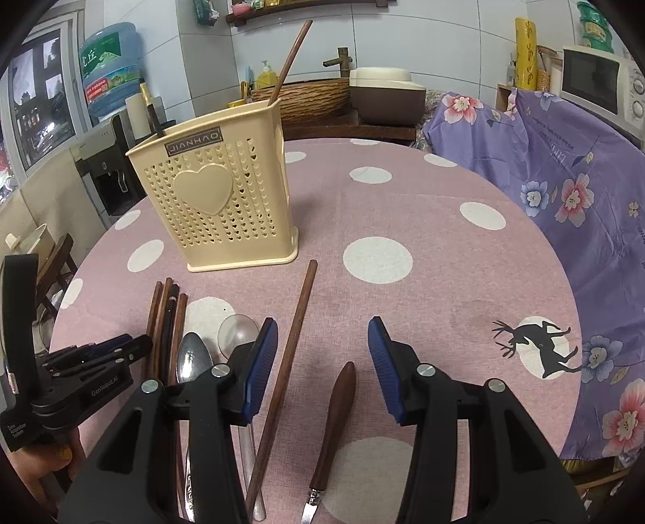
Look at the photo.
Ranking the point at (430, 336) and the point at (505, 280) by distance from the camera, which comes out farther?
The point at (505, 280).
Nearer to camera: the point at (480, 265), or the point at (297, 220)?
The point at (480, 265).
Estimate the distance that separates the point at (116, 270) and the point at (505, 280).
51.0 centimeters.
